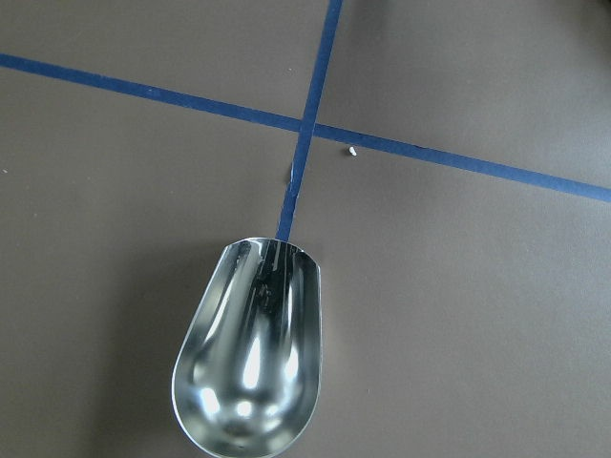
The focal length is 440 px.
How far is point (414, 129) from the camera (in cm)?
33.9
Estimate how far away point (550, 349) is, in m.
0.335
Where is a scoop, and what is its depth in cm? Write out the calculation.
Pixel: (246, 374)
Edge pixels: (181, 347), (320, 347)
Size in the image = 320 - 181 = 139 px
Real size ≈ 9.6 cm
Depth = focal length · real size / size in the image = 440 · 9.6 / 139 = 30.4 cm
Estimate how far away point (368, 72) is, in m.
0.340
